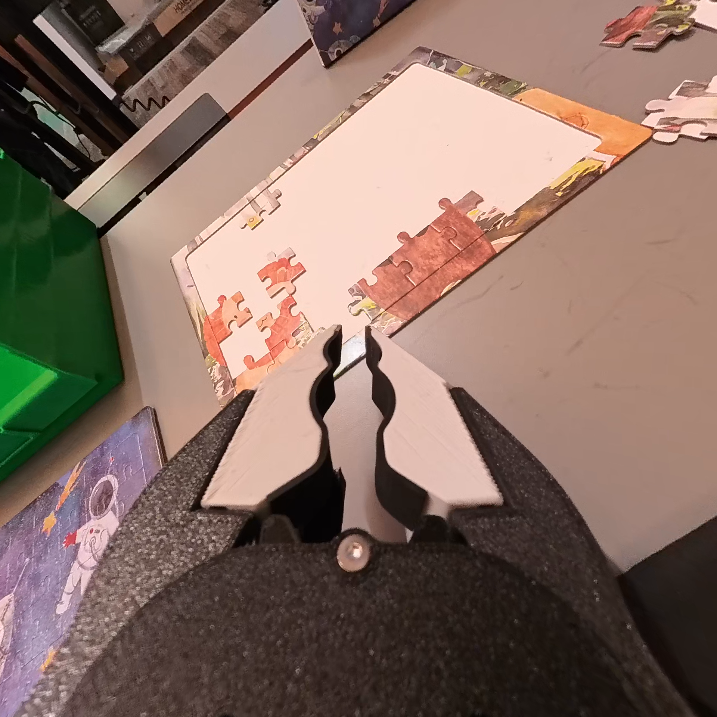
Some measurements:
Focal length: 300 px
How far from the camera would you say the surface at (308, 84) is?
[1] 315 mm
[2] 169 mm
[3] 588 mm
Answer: 1
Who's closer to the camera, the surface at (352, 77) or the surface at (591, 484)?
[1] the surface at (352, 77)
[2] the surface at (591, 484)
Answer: 2
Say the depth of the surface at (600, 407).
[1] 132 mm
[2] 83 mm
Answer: 1
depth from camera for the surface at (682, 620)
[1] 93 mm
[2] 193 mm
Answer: 1
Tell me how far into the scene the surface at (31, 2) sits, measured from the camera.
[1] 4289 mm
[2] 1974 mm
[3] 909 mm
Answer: 3
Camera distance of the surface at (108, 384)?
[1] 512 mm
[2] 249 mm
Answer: 2
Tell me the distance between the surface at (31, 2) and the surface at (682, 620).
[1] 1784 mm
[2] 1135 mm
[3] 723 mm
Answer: 1
